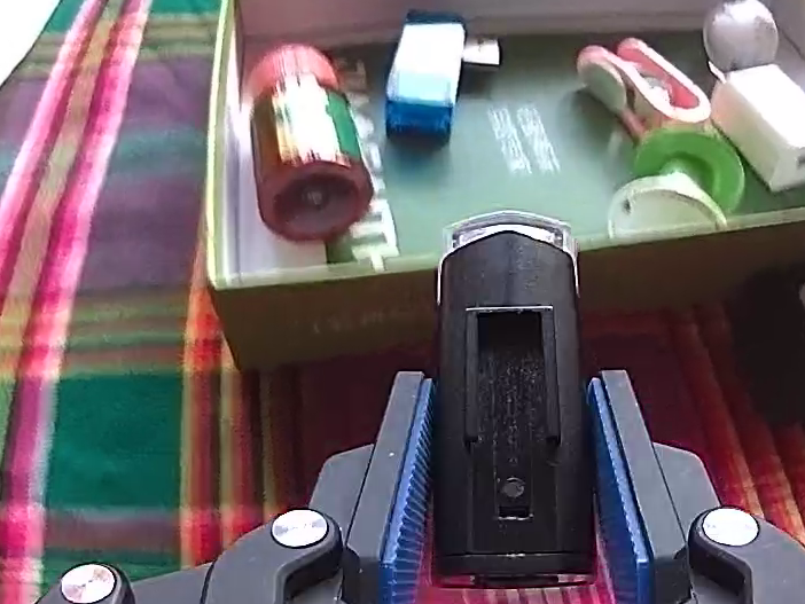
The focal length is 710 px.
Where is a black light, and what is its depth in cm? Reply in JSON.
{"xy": [508, 327], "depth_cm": 11.6}
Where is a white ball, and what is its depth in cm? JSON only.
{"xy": [740, 29], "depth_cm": 25.9}
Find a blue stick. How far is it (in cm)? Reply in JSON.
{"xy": [424, 75], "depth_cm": 22.6}
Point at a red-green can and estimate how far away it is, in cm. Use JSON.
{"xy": [307, 149], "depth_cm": 17.5}
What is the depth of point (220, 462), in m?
0.151
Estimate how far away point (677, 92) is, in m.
0.239
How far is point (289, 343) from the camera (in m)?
0.162
